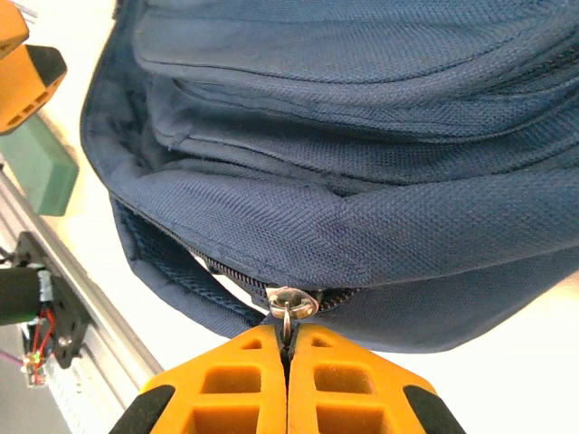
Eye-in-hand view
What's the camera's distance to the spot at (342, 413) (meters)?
It's 0.059 m away.
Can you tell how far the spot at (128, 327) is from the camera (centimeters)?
About 33.0 cm.
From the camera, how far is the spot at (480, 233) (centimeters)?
Its depth is about 8.8 cm.
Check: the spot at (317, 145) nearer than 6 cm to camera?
no
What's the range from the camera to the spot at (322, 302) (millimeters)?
Estimated at 105 mm.
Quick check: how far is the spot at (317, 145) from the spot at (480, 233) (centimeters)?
5.6 cm
